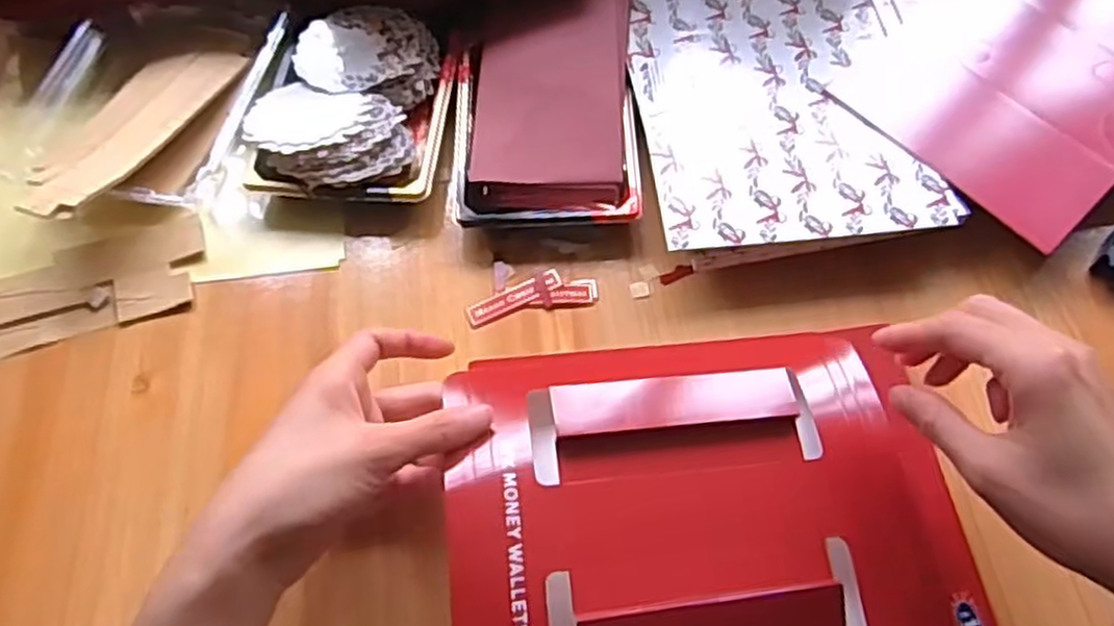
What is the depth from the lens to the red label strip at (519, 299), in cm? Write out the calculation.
Opposite edges: (466, 314), (559, 281)
True size across the view ≈ 5.9 cm
Size in pixels = √((559 - 466)² + (314 - 281)²) = 99 px
Focal length ≈ 790 px
Depth = focal length × true size / size in pixels = 790 × 5.9 / 99 = 47.1 cm
